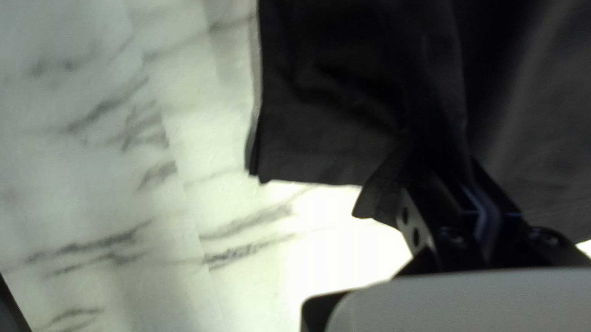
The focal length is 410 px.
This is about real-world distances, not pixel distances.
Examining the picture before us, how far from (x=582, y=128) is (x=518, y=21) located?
0.262ft

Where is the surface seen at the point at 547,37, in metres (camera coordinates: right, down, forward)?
(0.136, -0.070, 0.236)

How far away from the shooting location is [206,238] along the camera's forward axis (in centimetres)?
28.8

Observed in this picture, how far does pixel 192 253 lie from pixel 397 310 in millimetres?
243

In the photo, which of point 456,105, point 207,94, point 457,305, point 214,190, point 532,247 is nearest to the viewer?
point 457,305

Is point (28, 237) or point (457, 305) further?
point (28, 237)

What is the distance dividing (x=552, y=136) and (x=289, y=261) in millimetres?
186

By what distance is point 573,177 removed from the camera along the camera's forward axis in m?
0.268

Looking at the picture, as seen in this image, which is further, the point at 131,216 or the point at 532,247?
the point at 131,216

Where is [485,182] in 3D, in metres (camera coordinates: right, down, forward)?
(0.059, 0.005, 0.133)

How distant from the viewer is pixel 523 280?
7.8cm

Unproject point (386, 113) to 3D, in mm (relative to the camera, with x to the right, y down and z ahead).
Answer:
(53, -31, 247)

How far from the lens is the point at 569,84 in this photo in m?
0.250

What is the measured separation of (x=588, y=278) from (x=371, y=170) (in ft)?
0.622

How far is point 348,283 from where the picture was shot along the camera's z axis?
306 mm

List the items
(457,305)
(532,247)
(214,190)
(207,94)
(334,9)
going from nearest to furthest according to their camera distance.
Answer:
(457,305), (532,247), (334,9), (207,94), (214,190)

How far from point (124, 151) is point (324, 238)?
147 mm

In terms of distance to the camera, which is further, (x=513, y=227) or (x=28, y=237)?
(x=28, y=237)

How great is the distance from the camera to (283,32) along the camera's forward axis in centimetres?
23.6

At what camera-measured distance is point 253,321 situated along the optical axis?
1.036 ft

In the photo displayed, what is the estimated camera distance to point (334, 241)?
292mm

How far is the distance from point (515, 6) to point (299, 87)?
0.121 metres

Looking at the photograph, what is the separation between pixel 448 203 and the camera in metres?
0.125
